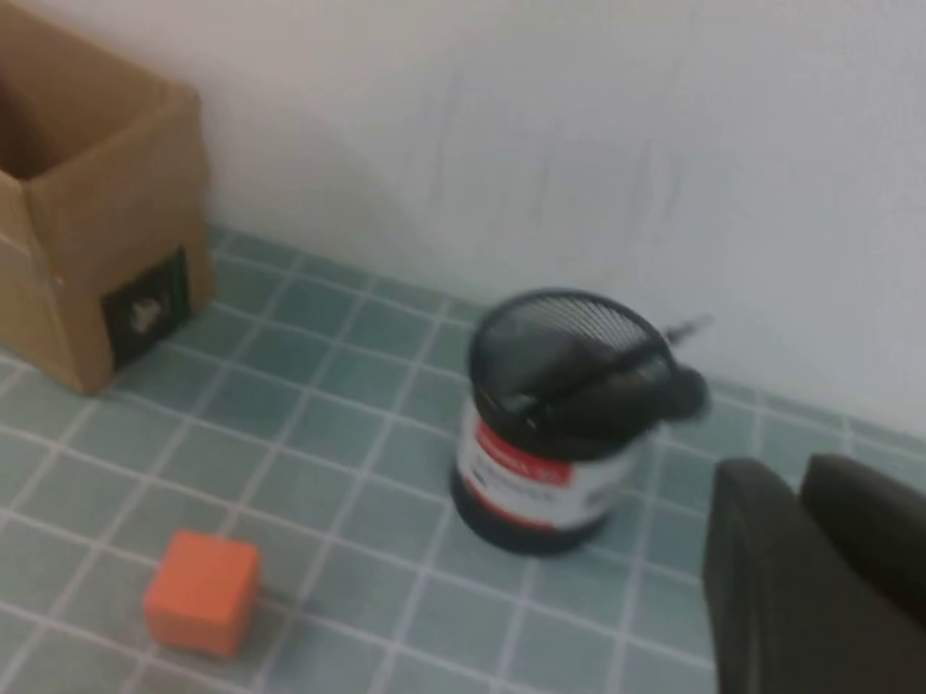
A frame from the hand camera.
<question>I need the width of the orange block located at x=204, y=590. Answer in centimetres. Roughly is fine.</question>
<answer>Maybe 4 cm.</answer>
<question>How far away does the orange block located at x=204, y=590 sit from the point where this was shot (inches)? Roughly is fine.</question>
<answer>Looks like 14 in.</answer>
